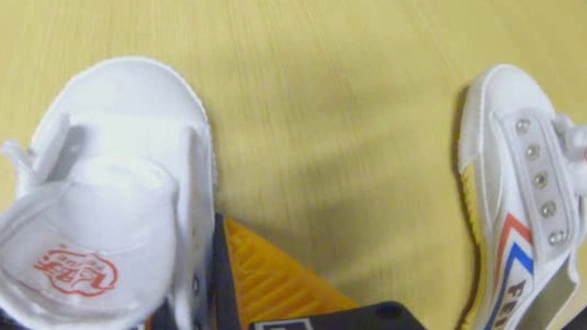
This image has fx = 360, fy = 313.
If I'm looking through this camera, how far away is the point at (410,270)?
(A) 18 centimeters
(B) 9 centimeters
(A) 18 centimeters
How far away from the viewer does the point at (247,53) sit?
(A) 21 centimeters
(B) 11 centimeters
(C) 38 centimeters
(A) 21 centimeters
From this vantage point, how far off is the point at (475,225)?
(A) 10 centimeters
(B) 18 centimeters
(B) 18 centimeters
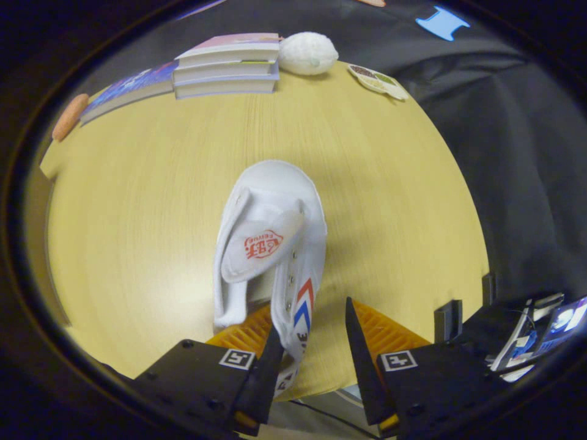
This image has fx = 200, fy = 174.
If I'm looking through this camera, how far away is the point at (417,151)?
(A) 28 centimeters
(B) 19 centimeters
(A) 28 centimeters
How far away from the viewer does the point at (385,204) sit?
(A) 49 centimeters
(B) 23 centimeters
(B) 23 centimeters
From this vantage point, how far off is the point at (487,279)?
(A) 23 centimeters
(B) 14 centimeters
(A) 23 centimeters
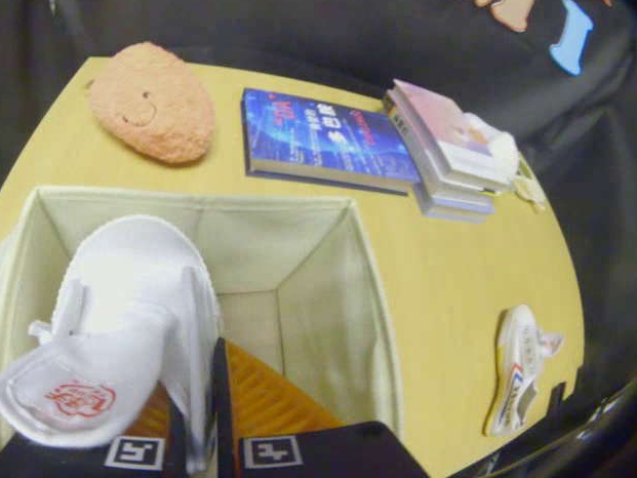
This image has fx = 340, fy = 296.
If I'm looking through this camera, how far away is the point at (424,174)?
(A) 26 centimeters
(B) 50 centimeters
(B) 50 centimeters
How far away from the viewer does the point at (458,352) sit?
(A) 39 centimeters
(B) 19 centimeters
(A) 39 centimeters
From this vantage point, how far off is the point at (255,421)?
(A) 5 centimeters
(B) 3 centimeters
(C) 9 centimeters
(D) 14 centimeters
(C) 9 centimeters
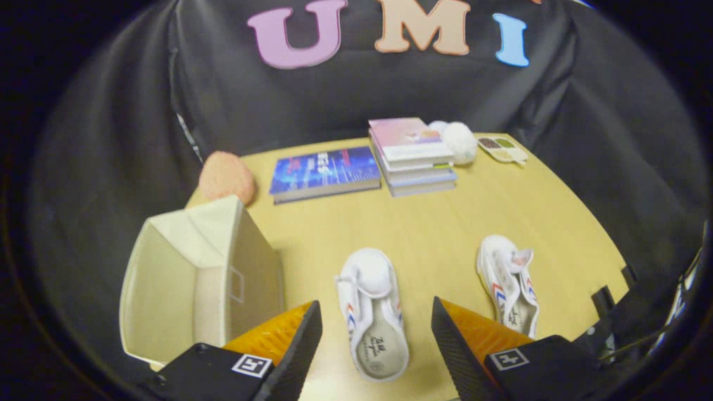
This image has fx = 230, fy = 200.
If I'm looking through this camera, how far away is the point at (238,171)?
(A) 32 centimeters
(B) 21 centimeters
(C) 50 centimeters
(C) 50 centimeters
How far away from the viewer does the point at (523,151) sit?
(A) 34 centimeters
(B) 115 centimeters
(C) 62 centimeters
(C) 62 centimeters
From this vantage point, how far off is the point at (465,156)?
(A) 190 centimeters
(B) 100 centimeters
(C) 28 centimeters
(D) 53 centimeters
(D) 53 centimeters
